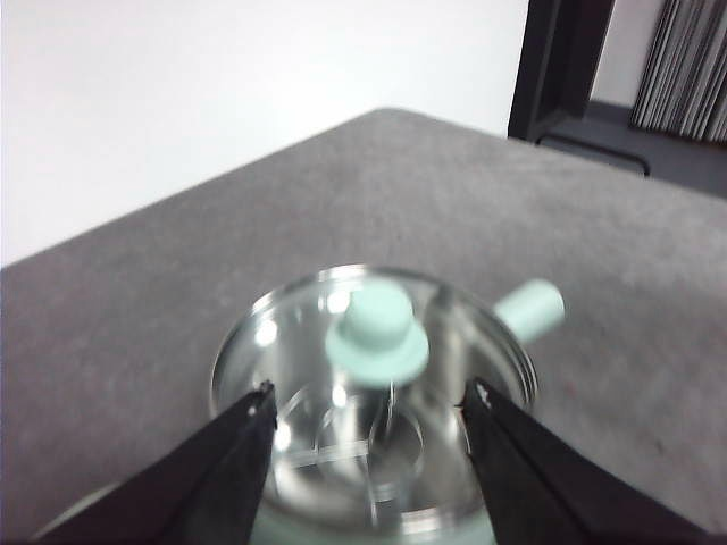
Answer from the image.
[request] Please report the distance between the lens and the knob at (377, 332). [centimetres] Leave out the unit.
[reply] 24
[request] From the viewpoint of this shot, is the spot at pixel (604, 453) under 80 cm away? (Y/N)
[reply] Y
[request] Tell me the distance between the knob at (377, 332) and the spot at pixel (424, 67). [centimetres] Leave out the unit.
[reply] 96
